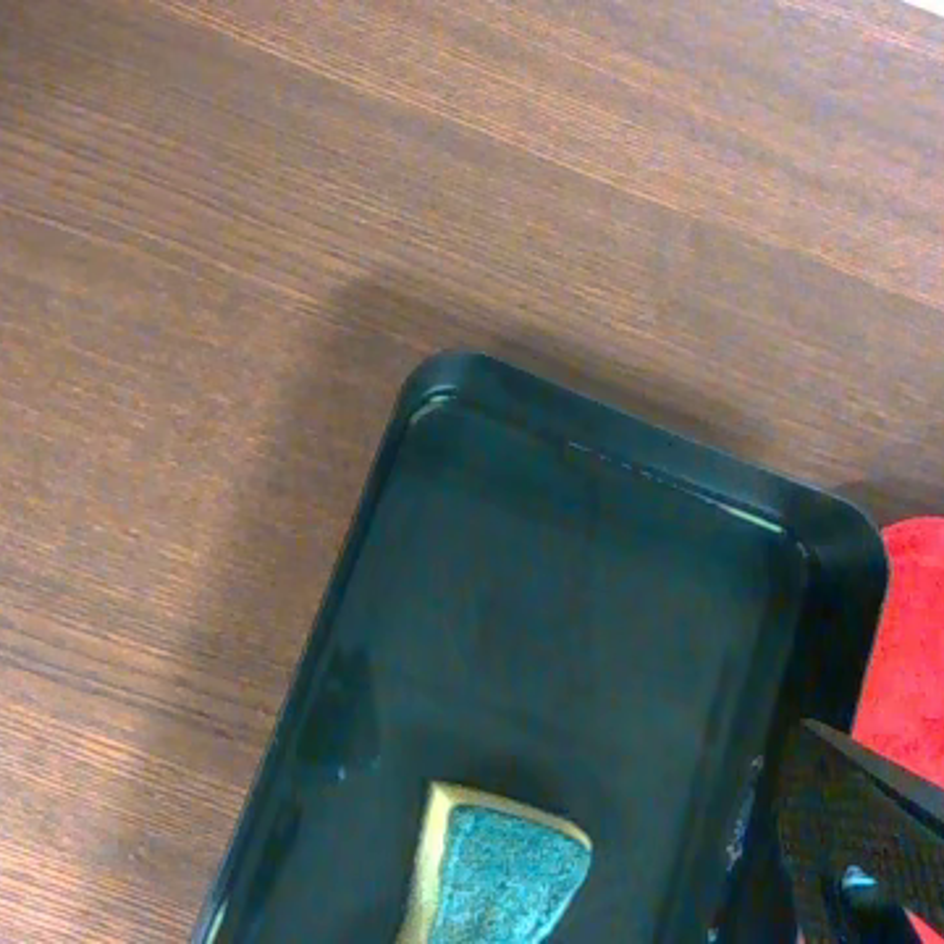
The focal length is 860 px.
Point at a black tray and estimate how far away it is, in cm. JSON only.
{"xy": [607, 593], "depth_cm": 33.2}
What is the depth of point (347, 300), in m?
0.347
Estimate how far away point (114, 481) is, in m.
0.323
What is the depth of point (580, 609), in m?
0.330
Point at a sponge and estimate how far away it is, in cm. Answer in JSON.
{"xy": [502, 866], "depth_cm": 28.2}
